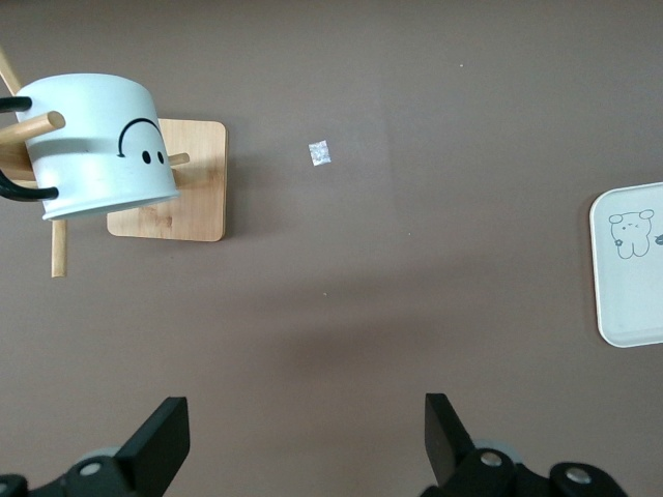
What distance along the pointing axis separates the jaws from the cup? (Unit: cm) Use a full sentence. Counting only the direction the gripper points, the cup is ahead of the jaw tips by 11.2 cm.
Would the gripper still be short of the black handle after advancing 16 cm in the direction it points? No
The cup, left or right of the fingertips, and how much? (Unit: cm) Use a full sentence. Taken left-right from the claw, the cup is located 14.5 cm to the left.
